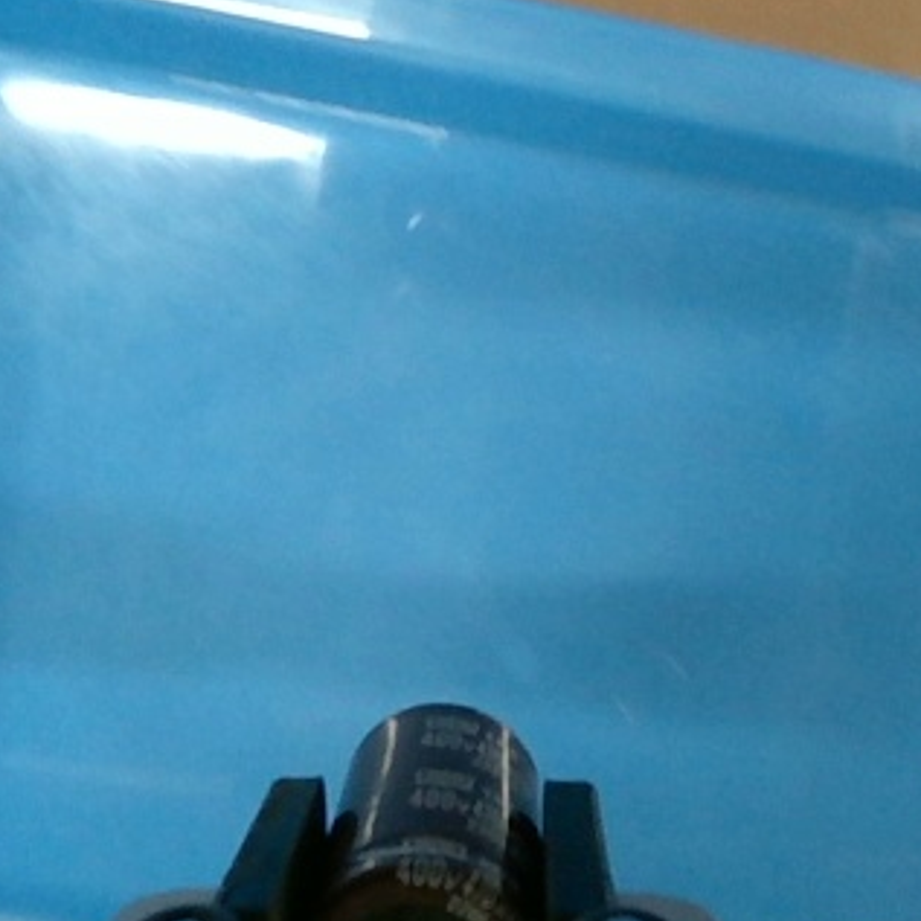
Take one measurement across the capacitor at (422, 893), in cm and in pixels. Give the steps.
Physical span: about 2.5 cm
Endpoints: (323, 893), (541, 893)
Span in the image = 541 - 323 = 218 px
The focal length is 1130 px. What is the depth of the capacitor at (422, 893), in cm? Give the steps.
Depth = focal length * physical span / span in the image = 1130 * 2.5 / 218 = 13.0 cm
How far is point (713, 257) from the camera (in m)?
0.229
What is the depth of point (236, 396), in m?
0.235
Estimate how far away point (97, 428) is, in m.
0.237
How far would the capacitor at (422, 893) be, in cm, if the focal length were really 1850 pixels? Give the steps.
Depth = focal length * physical span / span in the image = 1850 * 2.5 / 218 = 21.2 cm
